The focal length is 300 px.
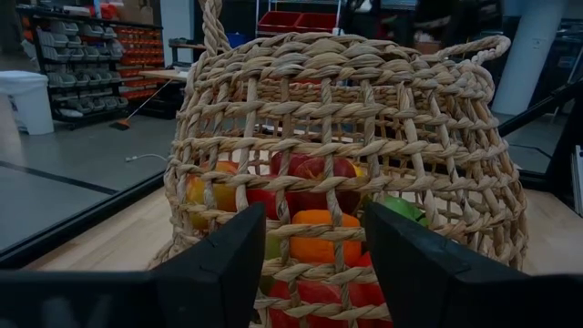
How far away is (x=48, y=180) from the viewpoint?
92.11 inches

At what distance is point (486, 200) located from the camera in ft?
0.55

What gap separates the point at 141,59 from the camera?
4.43 metres

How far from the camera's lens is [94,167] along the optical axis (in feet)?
8.64

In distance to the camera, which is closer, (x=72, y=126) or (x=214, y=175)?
(x=214, y=175)

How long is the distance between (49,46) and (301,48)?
4310mm

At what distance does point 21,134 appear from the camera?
10.540ft

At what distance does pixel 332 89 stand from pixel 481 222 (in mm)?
111

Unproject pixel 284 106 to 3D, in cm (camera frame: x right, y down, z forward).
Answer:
(-0.5, -3.2, 15.6)

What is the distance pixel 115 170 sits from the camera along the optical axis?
2.61 m

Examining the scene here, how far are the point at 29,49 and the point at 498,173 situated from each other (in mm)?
4498

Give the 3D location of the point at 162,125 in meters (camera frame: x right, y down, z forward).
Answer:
(-1.785, -0.564, 3.996)

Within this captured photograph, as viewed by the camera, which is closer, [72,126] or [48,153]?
[48,153]

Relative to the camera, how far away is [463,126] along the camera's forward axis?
171 mm

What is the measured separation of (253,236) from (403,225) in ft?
0.14

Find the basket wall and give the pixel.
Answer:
(301,137)

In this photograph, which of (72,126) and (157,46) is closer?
(72,126)

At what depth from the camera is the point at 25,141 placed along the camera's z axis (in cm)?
303.7
